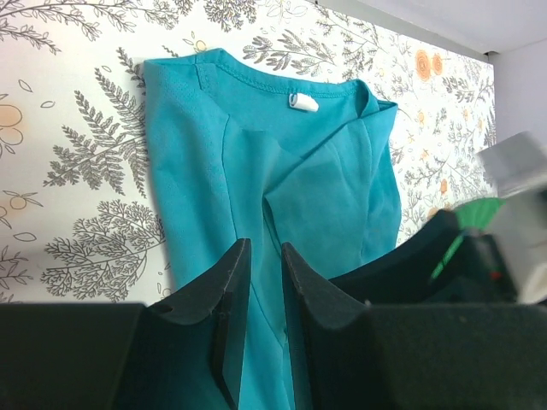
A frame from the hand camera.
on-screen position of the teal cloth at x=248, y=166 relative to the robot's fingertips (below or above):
above
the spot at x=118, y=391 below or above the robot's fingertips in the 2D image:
below
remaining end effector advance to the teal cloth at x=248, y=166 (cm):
9.6
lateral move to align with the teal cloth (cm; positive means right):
-1.3
